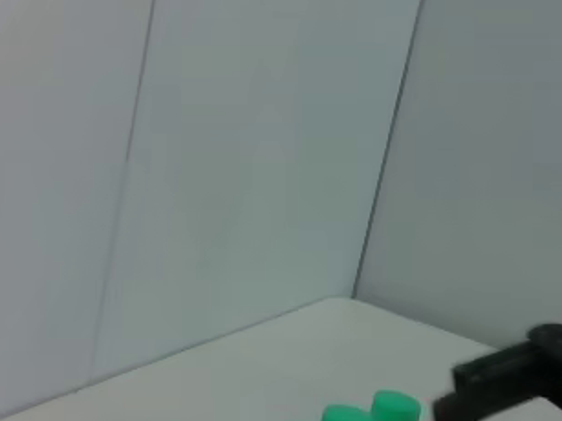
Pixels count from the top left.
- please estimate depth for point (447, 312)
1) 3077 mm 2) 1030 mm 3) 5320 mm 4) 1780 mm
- 2
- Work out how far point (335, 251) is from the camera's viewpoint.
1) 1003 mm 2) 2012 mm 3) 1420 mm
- 1
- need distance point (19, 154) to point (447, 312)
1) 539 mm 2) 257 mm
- 1
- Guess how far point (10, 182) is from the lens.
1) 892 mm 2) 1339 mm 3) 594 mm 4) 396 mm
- 3
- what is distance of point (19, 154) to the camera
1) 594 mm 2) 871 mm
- 1
